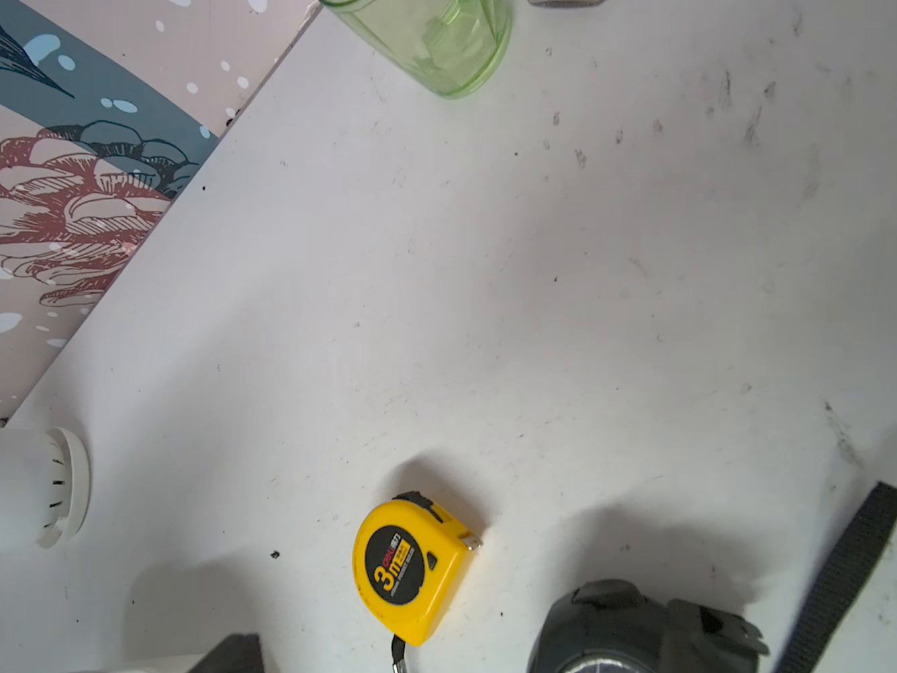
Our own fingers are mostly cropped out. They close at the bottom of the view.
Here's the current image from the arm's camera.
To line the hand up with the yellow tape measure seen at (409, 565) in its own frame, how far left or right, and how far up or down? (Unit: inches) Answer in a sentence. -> To line the gripper up with the yellow tape measure seen at (409, 565) in its own frame, it should move 1.0 in left and 2.9 in down.
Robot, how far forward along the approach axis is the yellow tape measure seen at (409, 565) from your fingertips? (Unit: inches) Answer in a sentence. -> Projected onto the approach axis, the distance from the fingertips to the yellow tape measure seen at (409, 565) comes to 3.8 in.
